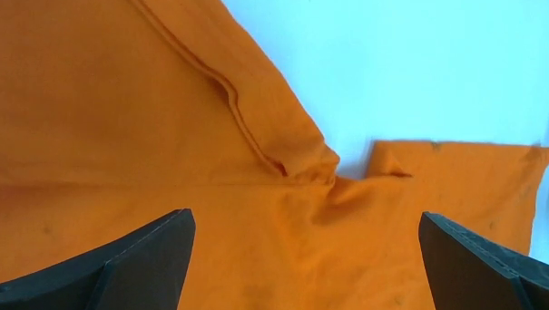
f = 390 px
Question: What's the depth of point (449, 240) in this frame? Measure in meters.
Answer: 0.111 m from the camera.

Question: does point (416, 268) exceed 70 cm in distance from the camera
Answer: No

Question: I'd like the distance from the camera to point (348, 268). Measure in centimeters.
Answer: I'd say 27.5 cm.

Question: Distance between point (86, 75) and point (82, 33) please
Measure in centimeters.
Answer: Close to 1.8 cm.

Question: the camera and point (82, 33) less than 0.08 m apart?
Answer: No

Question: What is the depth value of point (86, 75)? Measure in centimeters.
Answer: The depth is 18.2 cm.

